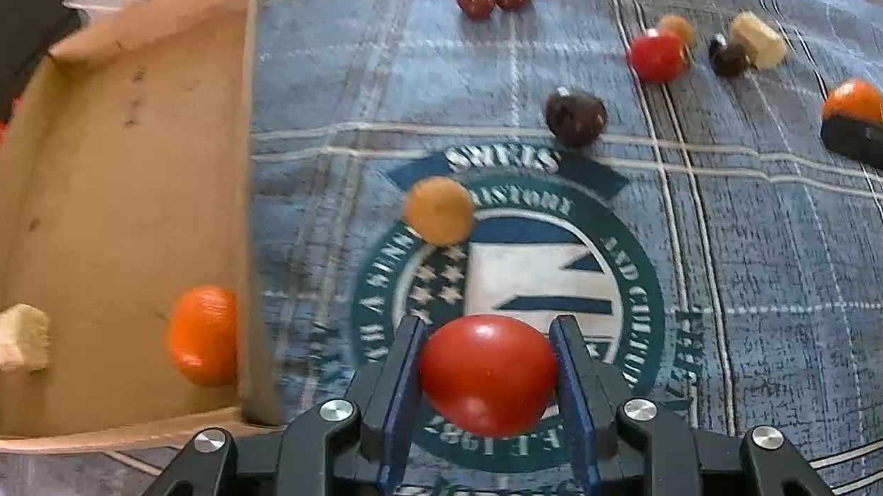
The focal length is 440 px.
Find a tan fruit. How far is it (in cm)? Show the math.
Pixel: (438, 210)
Opposite edges: (412, 187), (469, 235)
Size in pixels = sqrt((469 - 412)^2 + (235 - 187)^2) = 75 px
Real size: about 2.7 cm
Distance = focal length * real size / size in pixels = 440 * 2.7 / 75 = 15.8 cm
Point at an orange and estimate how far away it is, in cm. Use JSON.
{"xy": [205, 344], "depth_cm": 11.4}
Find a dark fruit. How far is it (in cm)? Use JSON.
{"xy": [575, 117], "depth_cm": 18.2}
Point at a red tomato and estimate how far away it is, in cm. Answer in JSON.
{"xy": [487, 373], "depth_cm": 9.5}
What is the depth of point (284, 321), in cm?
14.9
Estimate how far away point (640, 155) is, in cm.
19.4
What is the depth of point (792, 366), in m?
0.14
